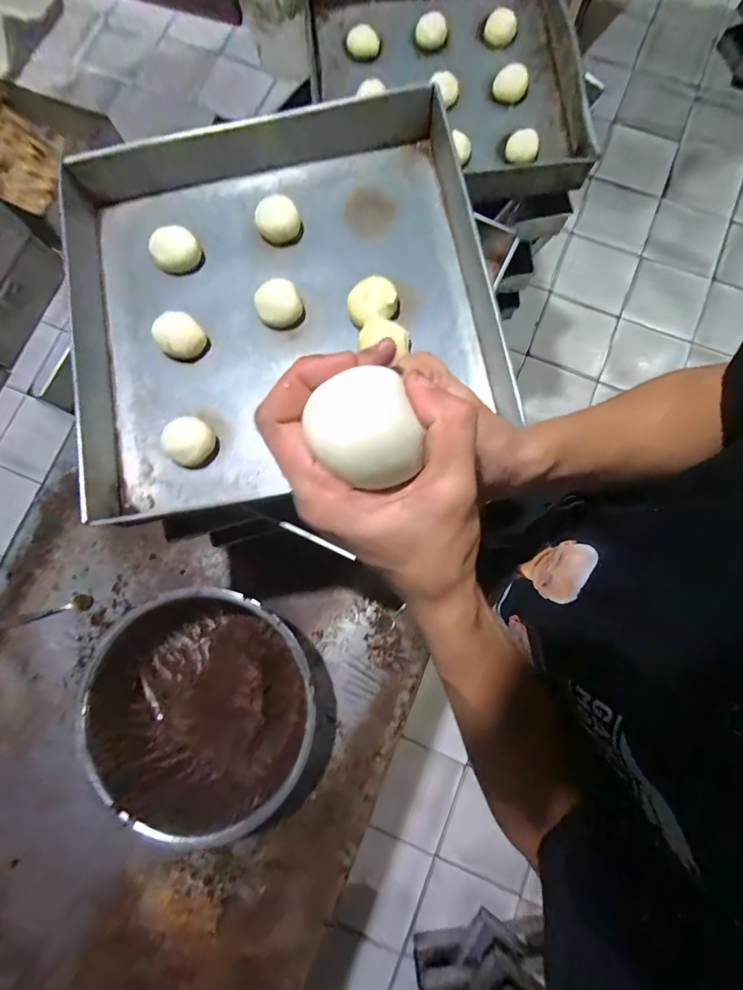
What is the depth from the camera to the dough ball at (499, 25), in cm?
71.4
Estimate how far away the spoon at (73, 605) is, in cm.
73.4
